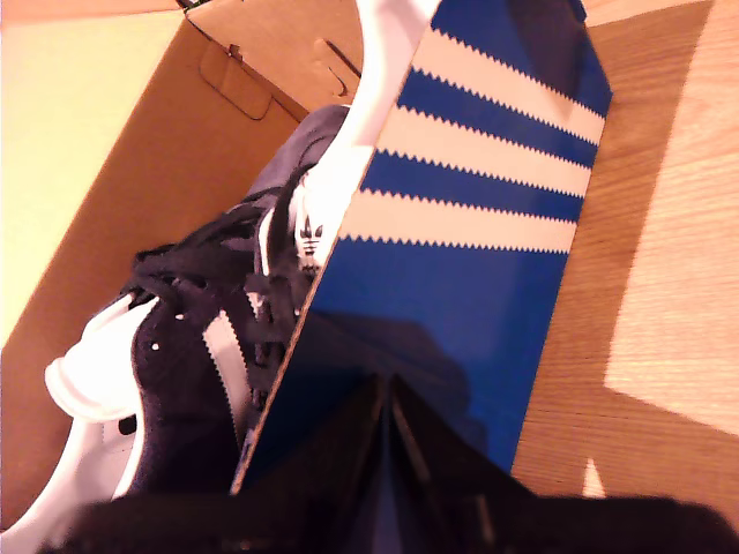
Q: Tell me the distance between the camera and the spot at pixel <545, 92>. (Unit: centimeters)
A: The spot at pixel <545, 92> sits about 18 centimeters away.
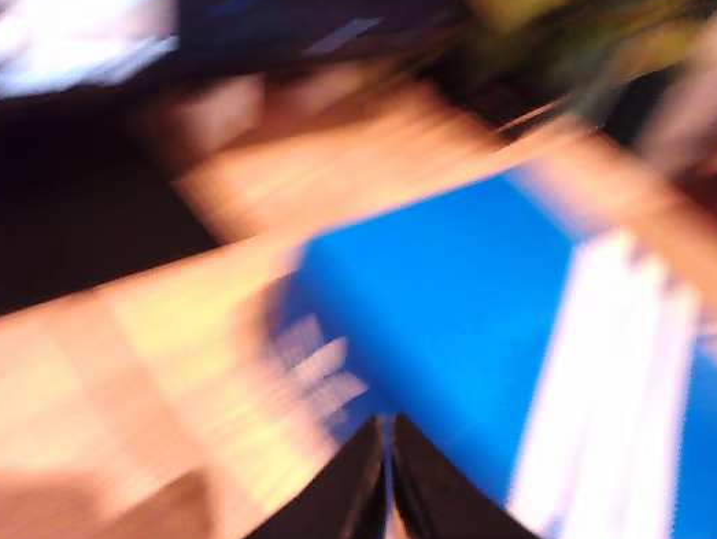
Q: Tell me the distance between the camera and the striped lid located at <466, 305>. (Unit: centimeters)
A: The striped lid located at <466, 305> sits about 31 centimeters away.
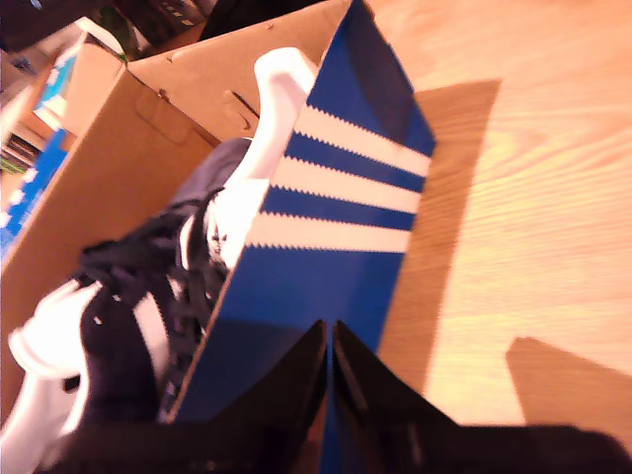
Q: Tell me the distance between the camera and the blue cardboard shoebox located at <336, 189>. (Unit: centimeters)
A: The blue cardboard shoebox located at <336, 189> sits about 19 centimeters away.
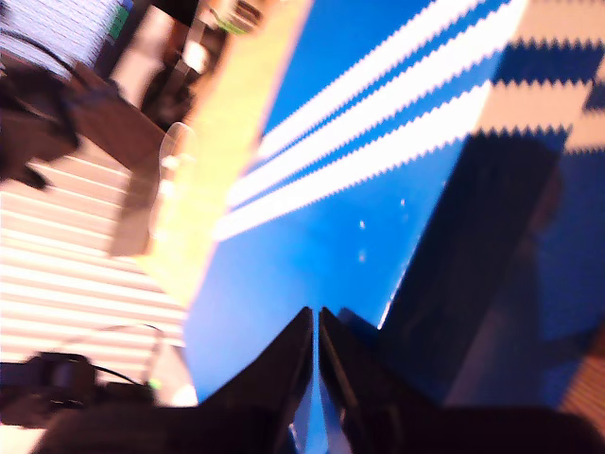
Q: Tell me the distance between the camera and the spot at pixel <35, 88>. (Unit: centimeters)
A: The spot at pixel <35, 88> sits about 28 centimeters away.
